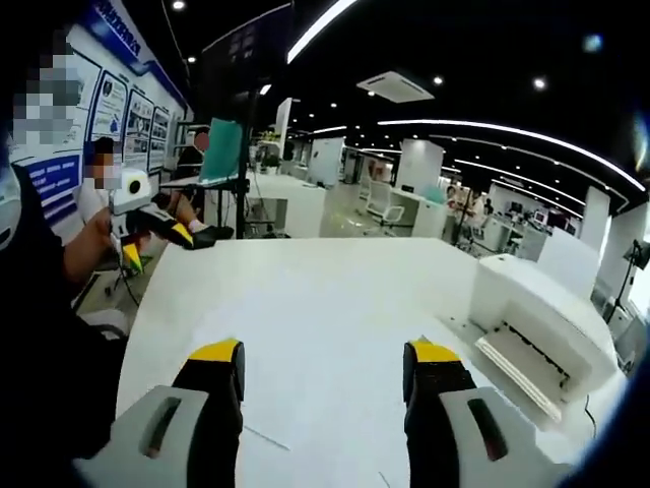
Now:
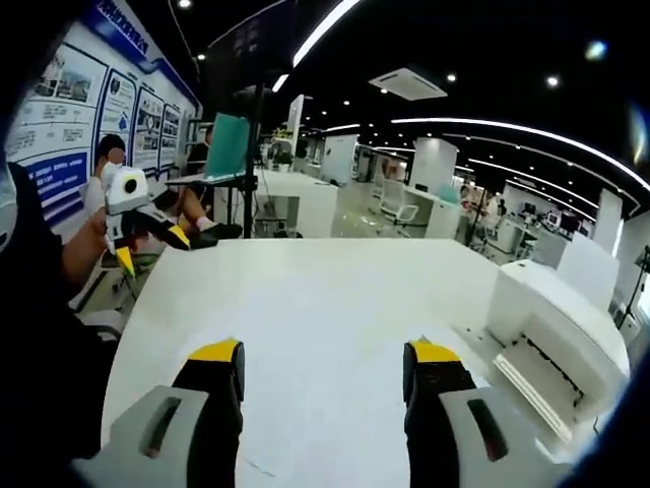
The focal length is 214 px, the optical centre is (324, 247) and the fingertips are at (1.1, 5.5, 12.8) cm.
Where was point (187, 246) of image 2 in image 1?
[190, 243]
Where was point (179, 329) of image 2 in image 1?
[180, 327]
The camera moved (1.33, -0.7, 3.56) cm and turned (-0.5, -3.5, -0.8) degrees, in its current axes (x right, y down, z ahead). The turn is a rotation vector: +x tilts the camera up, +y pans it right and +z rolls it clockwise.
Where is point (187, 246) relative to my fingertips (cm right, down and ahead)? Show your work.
Same point in image 1: (190, 243)
Lens distortion: too large to triangulate
Estimated depth ≈ 26.0 cm
Right of the camera ≈ -19.4 cm
Down from the camera ≈ -0.1 cm
From the fingertips = (right, down, depth) - fingertips = (-19.4, -0.1, 26.0) - (1.1, 5.5, 12.8) = (-20.5, -5.6, 13.2) cm
Is that point where the fingertips would close? no
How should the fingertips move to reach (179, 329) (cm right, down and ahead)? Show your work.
Same point in image 1: (180, 327)
Lens distortion: too large to triangulate
Estimated depth ≈ 24.6 cm
Right of the camera ≈ -21.4 cm
Down from the camera ≈ 12.2 cm
From the fingertips = (right, down, depth) - fingertips = (-21.4, 12.2, 24.6) - (1.1, 5.5, 12.8) = (-22.5, 6.7, 11.8) cm
Is that point where the fingertips would close? no
